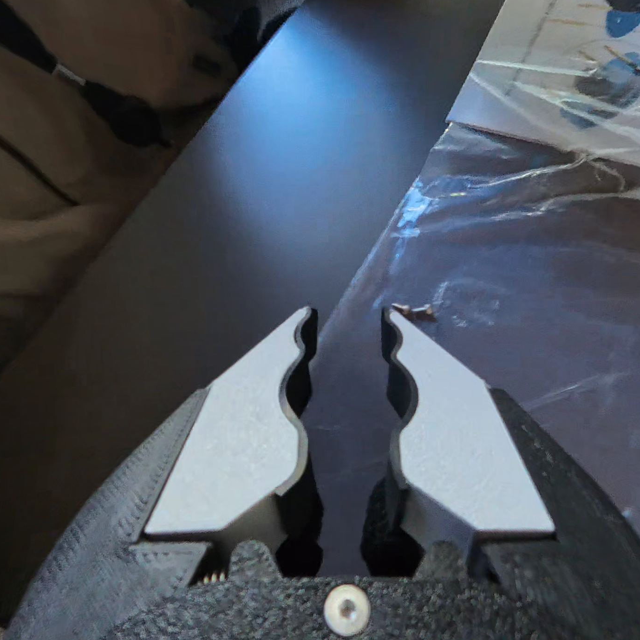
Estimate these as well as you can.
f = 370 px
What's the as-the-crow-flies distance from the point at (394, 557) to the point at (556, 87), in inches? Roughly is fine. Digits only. 9
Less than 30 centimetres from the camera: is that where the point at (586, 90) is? Yes
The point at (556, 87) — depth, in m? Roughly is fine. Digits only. 0.17
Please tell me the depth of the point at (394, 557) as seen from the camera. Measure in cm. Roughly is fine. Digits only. 14
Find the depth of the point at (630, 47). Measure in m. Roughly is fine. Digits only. 0.16
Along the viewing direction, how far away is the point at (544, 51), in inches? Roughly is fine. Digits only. 7
